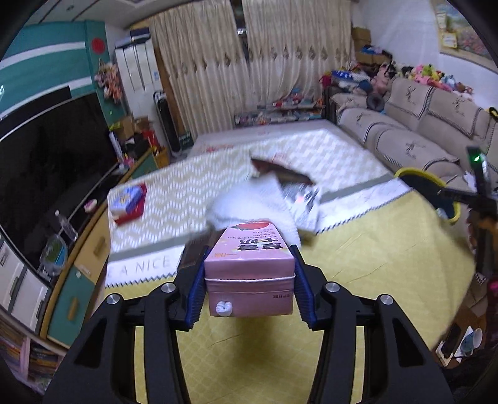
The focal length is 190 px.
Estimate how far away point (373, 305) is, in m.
0.06
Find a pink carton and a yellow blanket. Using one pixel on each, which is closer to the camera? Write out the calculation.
Pink carton: at (249, 265), depth ≈ 8.8 cm
Yellow blanket: at (398, 250), depth ≈ 20.1 cm
Compare the depths: 8.8 < 20.1
Closer: pink carton
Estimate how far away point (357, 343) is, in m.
0.13
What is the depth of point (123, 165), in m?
1.54
